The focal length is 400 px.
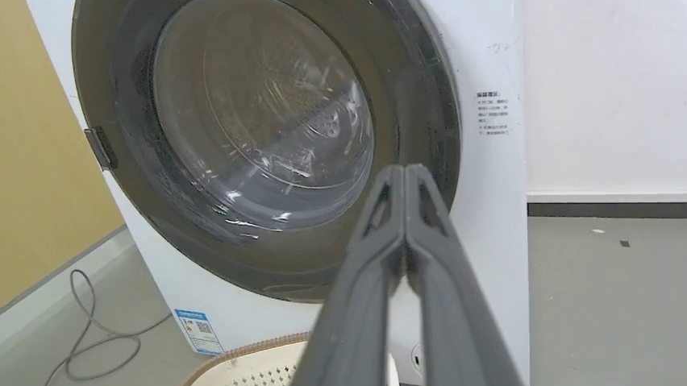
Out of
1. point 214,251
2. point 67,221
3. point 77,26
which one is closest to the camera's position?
point 77,26

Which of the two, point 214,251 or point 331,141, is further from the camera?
point 214,251

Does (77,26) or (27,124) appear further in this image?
(27,124)

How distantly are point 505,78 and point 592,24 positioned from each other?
564mm

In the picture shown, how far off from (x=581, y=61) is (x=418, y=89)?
2.061ft

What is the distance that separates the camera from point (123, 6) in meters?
0.456

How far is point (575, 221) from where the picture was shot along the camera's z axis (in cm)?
94.2

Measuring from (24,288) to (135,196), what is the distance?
743 mm

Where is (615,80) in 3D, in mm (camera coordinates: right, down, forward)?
(588, -240, 761)

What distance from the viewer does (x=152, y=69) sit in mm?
528

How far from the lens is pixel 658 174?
0.822 m

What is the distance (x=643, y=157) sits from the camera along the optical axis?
0.818 metres

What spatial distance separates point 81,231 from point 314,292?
94.6 cm

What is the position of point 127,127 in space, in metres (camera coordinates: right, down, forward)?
(-0.289, -0.089, 0.563)

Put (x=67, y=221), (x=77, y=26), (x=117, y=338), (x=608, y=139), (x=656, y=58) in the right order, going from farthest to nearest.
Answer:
(x=67, y=221), (x=117, y=338), (x=608, y=139), (x=656, y=58), (x=77, y=26)

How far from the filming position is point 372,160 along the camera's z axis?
47.6 centimetres

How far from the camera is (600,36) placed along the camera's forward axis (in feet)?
2.406

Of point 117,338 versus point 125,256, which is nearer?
point 117,338

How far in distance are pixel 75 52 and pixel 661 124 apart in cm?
106.6

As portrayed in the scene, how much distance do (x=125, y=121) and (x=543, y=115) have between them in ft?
2.683

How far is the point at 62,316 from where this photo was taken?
44.13 inches

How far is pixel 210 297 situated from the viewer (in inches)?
28.46

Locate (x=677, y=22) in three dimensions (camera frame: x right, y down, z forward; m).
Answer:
(0.667, -0.338, 0.667)
